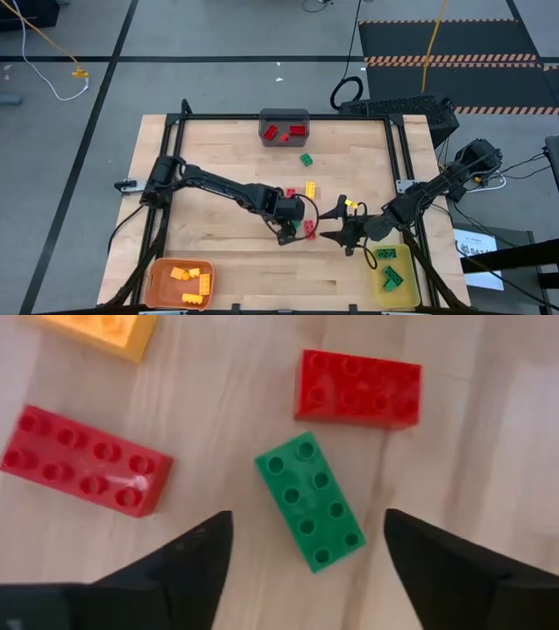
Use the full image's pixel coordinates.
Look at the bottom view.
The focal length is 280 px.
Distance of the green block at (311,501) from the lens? Close to 137 millimeters.
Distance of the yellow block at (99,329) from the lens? Close to 125 millimeters.
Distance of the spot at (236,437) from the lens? Close to 151 millimeters.
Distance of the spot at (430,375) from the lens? Close to 166 millimeters.
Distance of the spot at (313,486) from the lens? Close to 137 millimeters.
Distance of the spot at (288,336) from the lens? Close to 155 millimeters.
